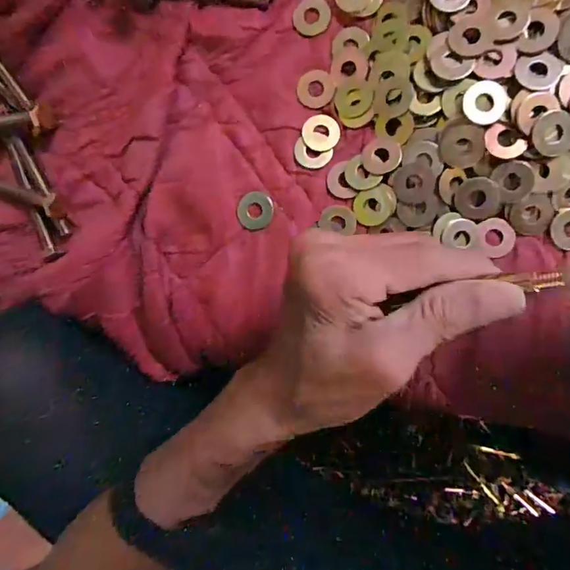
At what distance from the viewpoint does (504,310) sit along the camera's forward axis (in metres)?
0.188

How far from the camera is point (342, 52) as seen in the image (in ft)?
0.963

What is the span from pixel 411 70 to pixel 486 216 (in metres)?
0.101

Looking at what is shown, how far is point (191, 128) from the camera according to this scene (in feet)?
1.014

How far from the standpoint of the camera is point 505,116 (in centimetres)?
26.3

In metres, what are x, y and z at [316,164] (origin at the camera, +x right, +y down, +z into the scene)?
(0.021, -0.079, 0.295)

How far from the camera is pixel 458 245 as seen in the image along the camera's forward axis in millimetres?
281

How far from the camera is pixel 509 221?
27.8 centimetres

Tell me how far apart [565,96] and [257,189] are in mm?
190

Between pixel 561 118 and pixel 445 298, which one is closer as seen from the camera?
pixel 445 298

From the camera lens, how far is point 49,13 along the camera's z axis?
1.021 ft

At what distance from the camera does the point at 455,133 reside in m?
0.269

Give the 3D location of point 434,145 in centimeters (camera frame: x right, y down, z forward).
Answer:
(9.1, -8.5, 27.3)

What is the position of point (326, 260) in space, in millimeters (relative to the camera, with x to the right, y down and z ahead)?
(16, -9, 175)

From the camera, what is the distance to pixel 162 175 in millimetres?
308

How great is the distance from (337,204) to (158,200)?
0.123 metres

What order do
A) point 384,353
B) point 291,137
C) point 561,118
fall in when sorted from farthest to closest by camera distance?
1. point 291,137
2. point 561,118
3. point 384,353

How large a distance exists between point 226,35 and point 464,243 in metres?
0.211

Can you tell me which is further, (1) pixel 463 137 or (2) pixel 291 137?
(2) pixel 291 137

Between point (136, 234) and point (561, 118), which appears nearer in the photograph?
point (561, 118)

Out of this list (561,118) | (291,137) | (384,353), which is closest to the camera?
(384,353)

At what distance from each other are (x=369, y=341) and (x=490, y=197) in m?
0.154
